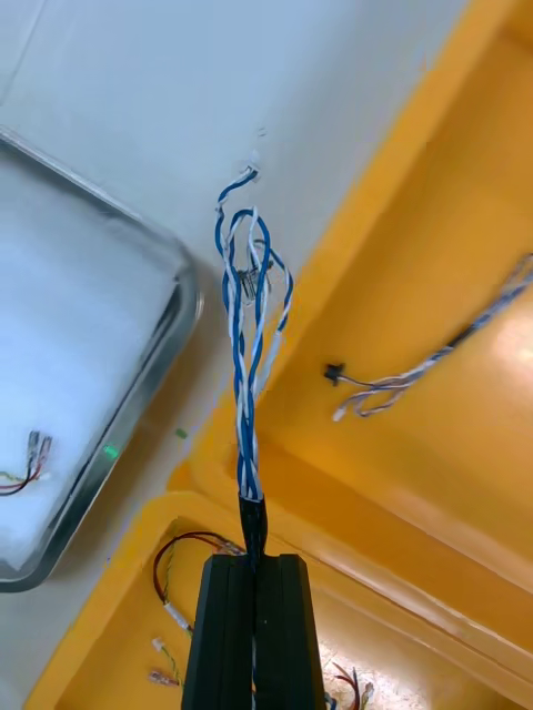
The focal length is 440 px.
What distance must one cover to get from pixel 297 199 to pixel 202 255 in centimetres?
6.5

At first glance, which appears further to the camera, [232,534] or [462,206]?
[462,206]

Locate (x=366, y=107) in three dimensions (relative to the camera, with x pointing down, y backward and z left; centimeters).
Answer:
(-14.0, -24.6, -6.2)

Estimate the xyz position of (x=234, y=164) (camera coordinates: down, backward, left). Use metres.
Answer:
(-0.111, -0.255, 0.013)

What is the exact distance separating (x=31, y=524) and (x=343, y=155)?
308 mm

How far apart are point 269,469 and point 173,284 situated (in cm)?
12.2

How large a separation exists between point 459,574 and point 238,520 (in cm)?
14.9

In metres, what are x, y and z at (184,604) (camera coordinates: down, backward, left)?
(0.177, -0.307, 0.051)

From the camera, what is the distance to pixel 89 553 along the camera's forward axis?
310 millimetres

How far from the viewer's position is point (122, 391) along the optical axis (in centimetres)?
27.2

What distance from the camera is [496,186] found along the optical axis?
0.248 metres

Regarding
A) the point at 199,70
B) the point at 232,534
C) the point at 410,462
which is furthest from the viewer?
the point at 410,462

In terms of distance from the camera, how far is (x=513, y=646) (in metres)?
0.231

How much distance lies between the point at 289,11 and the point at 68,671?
1.285ft

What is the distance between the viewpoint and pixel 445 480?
0.281m

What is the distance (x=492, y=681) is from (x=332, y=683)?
0.124 metres

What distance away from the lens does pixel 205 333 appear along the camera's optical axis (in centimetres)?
27.6

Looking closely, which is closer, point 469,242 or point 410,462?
point 469,242

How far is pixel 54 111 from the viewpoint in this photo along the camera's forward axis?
251mm

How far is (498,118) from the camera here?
9.52 inches

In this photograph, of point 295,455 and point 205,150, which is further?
point 295,455

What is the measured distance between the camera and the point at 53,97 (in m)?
0.250

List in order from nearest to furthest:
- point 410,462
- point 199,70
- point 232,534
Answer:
point 232,534 → point 199,70 → point 410,462
